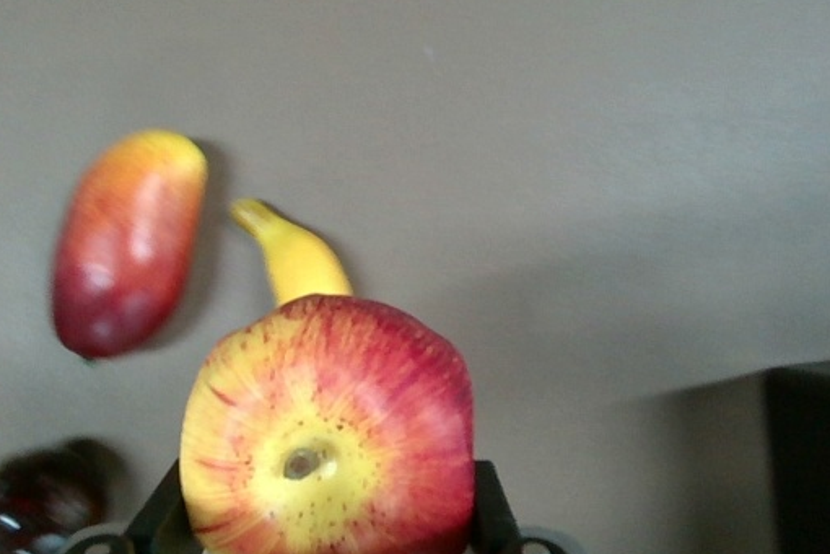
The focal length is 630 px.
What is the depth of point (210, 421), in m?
0.127
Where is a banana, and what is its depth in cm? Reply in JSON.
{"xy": [305, 268], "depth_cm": 32.1}
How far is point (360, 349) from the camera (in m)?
0.128
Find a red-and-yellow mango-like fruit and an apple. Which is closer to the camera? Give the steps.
Red-and-yellow mango-like fruit: pixel (134, 211), depth ≈ 30.1 cm
Apple: pixel (326, 439), depth ≈ 12.5 cm
Compare the depths: 12.5 < 30.1
Closer to the camera: apple
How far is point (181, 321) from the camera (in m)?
0.354
